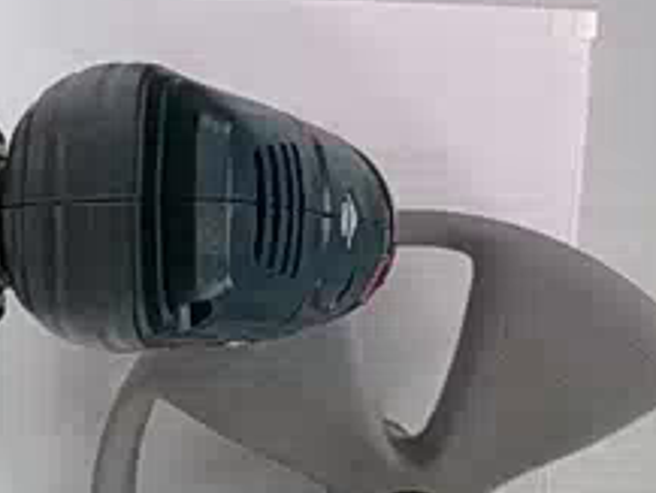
Q: Give me the range from the camera to the wheel located at column 594, row 322. Answer in a sentence.
A: It's about 26.2 centimeters away.
Q: How much distance separates the camera from point column 249, row 367? Tell me briefly.
A: Somewhere near 26.7 centimeters.
Q: Can you see whether point column 500, row 173 or point column 557, row 424 is farther from the camera? Tell me briefly.
A: Probably point column 500, row 173.
Q: How far away does point column 188, row 394 sit from the point where this was shot? Tell me briefly.
A: 27.1 centimeters, roughly.
Q: Let me know the depth of point column 222, row 43. Answer in a sentence.
A: It's roughly 33.1 centimeters from the lens.
Q: How far is point column 503, row 128 from where the picture was taken? Tell me briefly.
A: Somewhere near 35.9 centimeters.
Q: What is the distance between the camera and point column 618, row 355? Tell me briefly.
A: Maybe 26.4 centimeters.
Q: How far would I have to move to get from point column 503, row 128 to the wheel located at column 594, row 322 in a straight line? Tell me briefly.
A: About 13.4 centimeters, straight-line.
